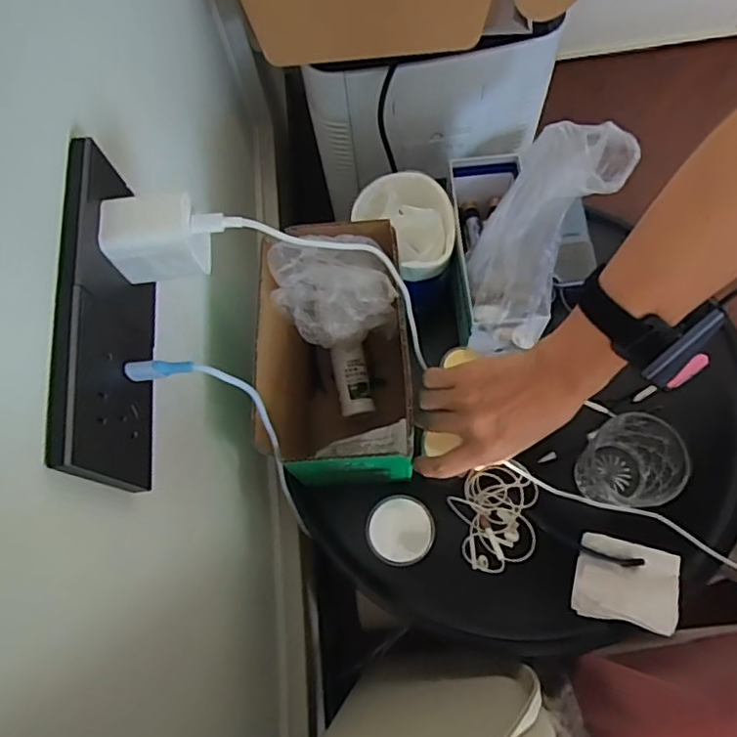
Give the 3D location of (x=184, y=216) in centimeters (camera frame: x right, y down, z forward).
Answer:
(-9.6, -7.9, 31.7)

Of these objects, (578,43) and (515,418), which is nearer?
(515,418)

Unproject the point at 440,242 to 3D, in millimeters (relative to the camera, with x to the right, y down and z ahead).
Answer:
(74, -130, 630)

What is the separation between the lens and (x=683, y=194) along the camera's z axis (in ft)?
1.112

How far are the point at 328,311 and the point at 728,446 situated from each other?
49.2cm

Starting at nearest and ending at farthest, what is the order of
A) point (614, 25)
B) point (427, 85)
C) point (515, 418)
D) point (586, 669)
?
point (515, 418) < point (586, 669) < point (427, 85) < point (614, 25)

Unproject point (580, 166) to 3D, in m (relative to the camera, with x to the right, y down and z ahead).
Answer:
(0.183, -0.174, 0.525)

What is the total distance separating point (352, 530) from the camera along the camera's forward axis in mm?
620

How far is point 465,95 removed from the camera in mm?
688

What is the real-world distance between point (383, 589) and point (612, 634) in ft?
0.734

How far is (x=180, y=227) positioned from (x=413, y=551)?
15.14 inches

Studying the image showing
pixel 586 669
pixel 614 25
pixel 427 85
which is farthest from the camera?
pixel 614 25

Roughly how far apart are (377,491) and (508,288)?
0.812 ft

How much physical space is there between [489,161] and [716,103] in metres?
1.063

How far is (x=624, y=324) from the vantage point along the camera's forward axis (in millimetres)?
390

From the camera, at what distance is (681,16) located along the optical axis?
1343 millimetres

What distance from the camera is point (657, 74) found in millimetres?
1392

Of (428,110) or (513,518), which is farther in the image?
(428,110)

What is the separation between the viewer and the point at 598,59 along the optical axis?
4.556ft

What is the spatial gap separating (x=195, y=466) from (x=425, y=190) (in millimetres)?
361

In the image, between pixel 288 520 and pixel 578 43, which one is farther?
pixel 578 43

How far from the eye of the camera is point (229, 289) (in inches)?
24.17

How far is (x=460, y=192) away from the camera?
0.692 m
